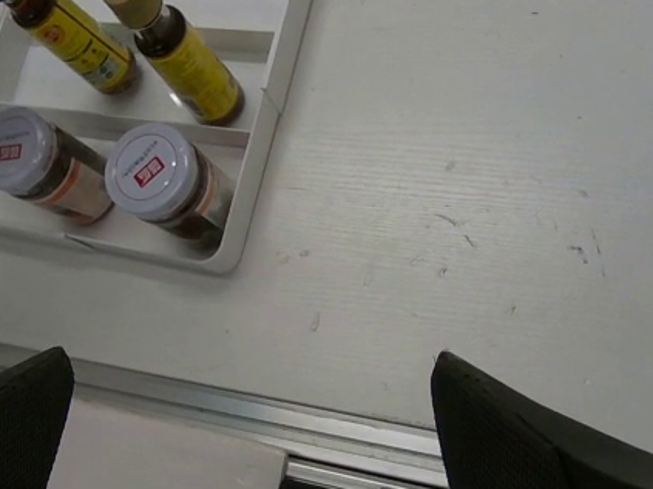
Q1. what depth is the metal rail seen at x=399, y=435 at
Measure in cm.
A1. Approximately 39.7 centimetres.

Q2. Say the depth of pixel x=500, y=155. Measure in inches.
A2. 16.9 inches from the camera.

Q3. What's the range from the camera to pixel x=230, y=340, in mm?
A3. That's 442 millimetres.

